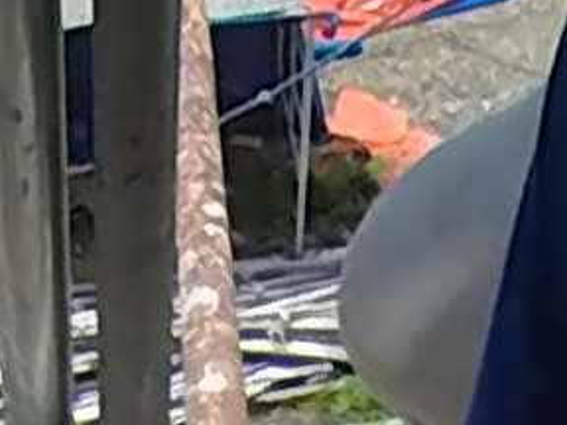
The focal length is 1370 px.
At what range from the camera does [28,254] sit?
0.81 m

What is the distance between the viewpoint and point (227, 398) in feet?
3.42

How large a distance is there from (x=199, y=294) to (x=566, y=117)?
0.81 metres

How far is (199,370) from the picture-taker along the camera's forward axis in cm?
107.9

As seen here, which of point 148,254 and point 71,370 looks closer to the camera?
point 148,254

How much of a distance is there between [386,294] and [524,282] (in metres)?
0.20

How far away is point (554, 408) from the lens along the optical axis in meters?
0.37

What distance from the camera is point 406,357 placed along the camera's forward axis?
0.57 meters

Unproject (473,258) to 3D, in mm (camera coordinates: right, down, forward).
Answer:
(76, 19, 557)

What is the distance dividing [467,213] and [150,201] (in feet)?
0.80

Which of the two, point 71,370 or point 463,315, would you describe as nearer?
point 463,315

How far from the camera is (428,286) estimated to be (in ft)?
1.84

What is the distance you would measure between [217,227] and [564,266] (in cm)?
91.7

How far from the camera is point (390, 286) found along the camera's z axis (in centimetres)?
57.4

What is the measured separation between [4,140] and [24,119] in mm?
16

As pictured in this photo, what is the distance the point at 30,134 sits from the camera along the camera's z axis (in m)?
0.76

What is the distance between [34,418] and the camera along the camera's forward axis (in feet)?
2.89

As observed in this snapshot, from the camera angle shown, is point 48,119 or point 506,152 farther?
point 48,119

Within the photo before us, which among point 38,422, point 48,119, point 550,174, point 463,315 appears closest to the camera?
point 550,174

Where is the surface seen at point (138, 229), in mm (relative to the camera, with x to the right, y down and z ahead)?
(-81, 9, 767)

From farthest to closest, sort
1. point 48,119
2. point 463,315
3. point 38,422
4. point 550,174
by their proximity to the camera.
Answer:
1. point 38,422
2. point 48,119
3. point 463,315
4. point 550,174

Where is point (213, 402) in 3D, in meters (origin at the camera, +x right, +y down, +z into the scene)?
(-0.053, 0.145, 1.040)

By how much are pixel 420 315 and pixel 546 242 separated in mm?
196
